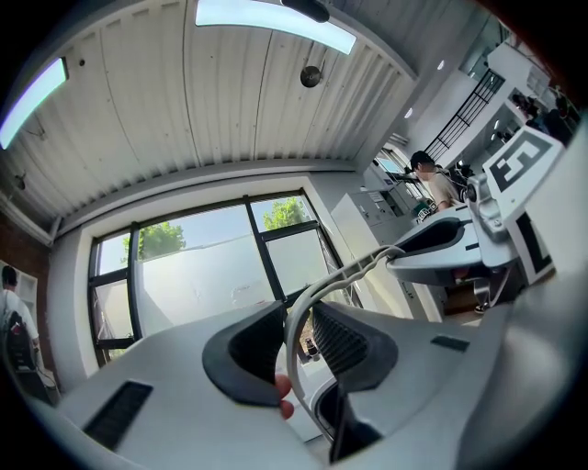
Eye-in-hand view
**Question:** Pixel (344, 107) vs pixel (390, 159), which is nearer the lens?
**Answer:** Looks like pixel (344, 107).

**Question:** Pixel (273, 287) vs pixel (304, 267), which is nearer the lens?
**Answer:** Looks like pixel (273, 287).

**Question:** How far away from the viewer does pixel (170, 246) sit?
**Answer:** Somewhere near 1.38 m.

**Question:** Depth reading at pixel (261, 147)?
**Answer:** Looks like 1.63 m.

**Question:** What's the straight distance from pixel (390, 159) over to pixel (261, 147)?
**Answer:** They're about 5.93 m apart.

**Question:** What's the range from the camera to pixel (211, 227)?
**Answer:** The depth is 1.65 m.

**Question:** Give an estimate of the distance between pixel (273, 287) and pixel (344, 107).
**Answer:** About 2.46 m apart.

